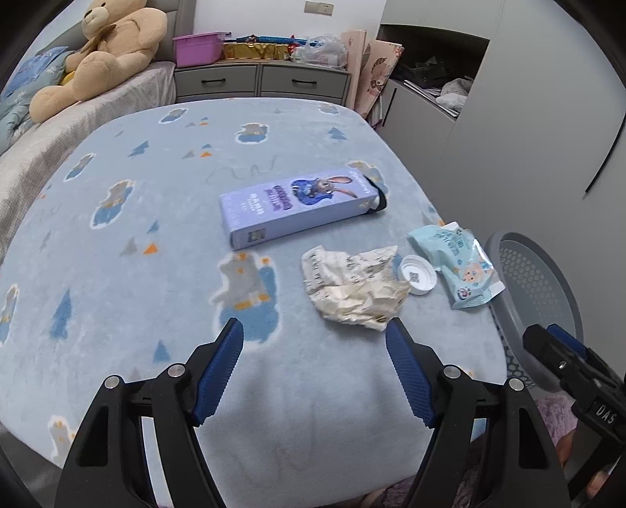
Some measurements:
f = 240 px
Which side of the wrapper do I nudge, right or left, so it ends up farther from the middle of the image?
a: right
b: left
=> b
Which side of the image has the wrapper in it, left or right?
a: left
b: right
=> b
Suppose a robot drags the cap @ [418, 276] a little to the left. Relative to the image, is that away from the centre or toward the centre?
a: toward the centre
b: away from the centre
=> a
